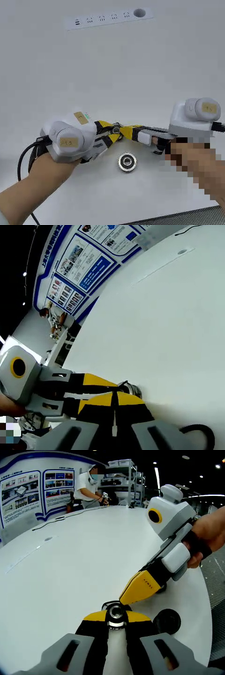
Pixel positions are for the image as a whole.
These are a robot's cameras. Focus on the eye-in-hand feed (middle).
the surface at (150, 264) z-depth: 16.1 inches
depth difference (the surface at (101, 245) farther than the surface at (137, 324)): 54.2 inches
the surface at (117, 349) to the surface at (137, 324) straight line: 2.7 inches
estimated depth of the surface at (117, 349): 9.6 inches
closer one (the surface at (195, 257), the surface at (81, 243)): the surface at (195, 257)
depth to the surface at (89, 244): 63.5 inches
